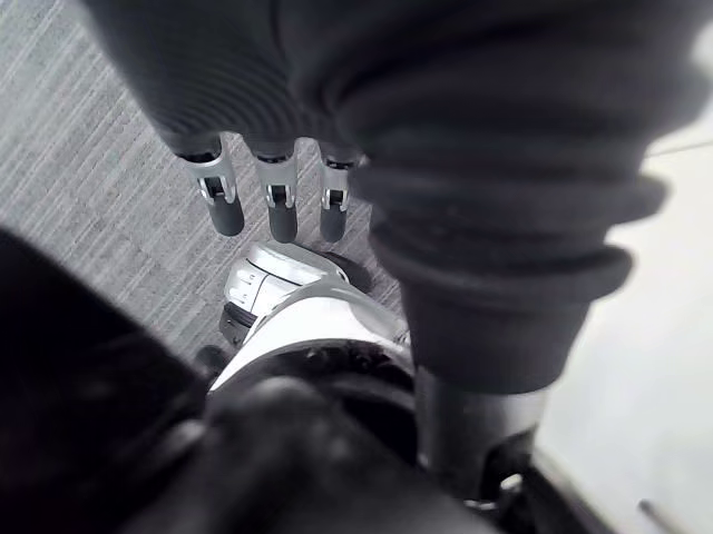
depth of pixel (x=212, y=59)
It's roughly 7.2 cm from the lens.
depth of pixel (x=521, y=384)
It's roughly 7.6 cm from the lens.
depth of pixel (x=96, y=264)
It's roughly 58.6 cm from the lens.
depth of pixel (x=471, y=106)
It's roughly 5.1 cm from the lens.
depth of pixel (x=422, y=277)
It's roughly 6.7 cm from the lens.
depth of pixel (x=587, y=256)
It's roughly 6.3 cm from the lens.
